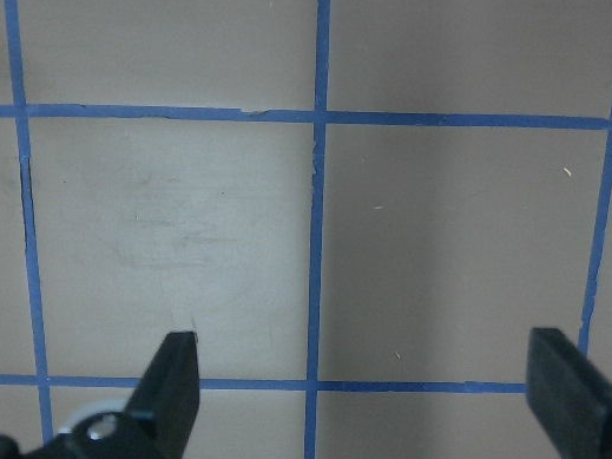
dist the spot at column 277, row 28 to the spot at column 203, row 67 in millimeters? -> around 65 millimeters
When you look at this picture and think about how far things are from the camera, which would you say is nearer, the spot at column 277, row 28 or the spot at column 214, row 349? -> the spot at column 277, row 28
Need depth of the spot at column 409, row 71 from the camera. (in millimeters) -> around 425 millimeters
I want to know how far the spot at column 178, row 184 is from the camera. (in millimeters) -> around 452 millimeters
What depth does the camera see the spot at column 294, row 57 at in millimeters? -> around 424 millimeters
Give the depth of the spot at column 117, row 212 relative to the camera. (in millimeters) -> around 459 millimeters
